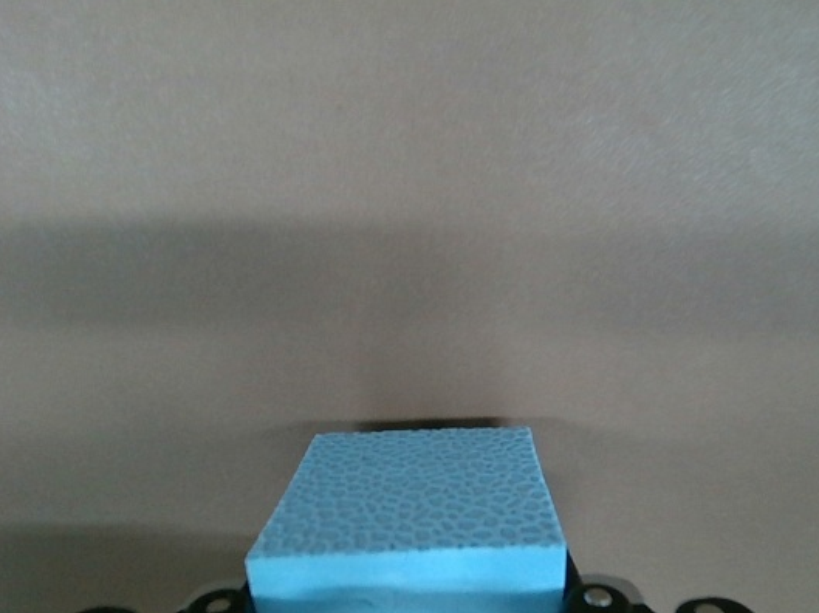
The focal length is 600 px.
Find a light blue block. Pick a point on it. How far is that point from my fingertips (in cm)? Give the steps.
Where the fingertips would meet: at (422, 540), depth ≈ 16.4 cm
Light blue block: at (404, 564), depth ≈ 10.5 cm
Forward = object depth - fingertip depth = 10.5 - 16.4 = -5.9 cm
Right of the fingertips ≈ 0.1 cm
Down from the fingertips ≈ -1.7 cm
Distance = sqrt(forward^2 + right^2 + down^2) = sqrt((-5.9)^2 + 0.1^2 + (-1.7)^2) = 6.1 cm
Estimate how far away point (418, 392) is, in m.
0.179
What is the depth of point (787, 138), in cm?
16.5
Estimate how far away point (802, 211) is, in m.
0.169
